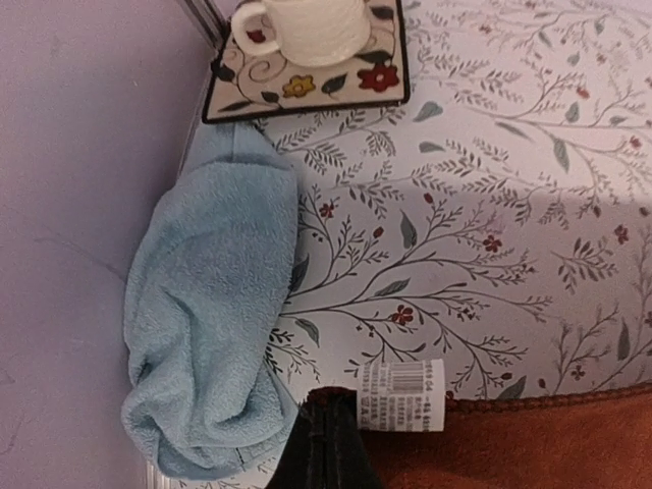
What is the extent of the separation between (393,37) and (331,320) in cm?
28.2

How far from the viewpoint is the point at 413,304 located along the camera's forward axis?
25.4 cm

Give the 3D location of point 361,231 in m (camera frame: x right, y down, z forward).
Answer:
(0.031, -0.006, 0.280)

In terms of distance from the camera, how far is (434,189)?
275 millimetres

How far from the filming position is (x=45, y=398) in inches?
8.20

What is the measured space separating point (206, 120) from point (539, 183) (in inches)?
12.72

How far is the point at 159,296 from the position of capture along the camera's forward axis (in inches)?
9.69

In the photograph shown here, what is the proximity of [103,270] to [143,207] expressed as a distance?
0.277 ft

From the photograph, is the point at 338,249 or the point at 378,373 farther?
the point at 338,249

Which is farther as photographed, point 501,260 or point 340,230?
point 340,230

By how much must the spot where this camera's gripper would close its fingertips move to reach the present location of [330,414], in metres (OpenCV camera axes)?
(0.002, -0.006, -0.011)

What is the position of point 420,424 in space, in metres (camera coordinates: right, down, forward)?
(0.027, 0.051, 0.085)

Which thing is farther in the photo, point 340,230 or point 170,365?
point 340,230

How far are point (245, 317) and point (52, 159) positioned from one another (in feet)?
0.697

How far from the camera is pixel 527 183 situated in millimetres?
257

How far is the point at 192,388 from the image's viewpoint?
0.243 m

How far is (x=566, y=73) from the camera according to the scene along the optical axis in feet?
0.897

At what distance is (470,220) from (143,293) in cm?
27.9

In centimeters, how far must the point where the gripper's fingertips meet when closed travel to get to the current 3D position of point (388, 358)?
16.5

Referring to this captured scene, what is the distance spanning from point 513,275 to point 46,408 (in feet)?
1.321

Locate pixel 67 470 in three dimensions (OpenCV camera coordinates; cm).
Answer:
(-23.4, 21.1, 20.9)

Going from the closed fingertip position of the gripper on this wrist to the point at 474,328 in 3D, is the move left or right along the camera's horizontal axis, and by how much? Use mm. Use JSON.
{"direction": "right", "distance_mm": 113}

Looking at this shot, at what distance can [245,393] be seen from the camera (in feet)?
0.766

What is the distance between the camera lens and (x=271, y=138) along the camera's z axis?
327mm

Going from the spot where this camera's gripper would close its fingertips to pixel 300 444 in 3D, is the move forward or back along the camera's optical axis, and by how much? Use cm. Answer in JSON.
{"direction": "back", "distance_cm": 2.5}
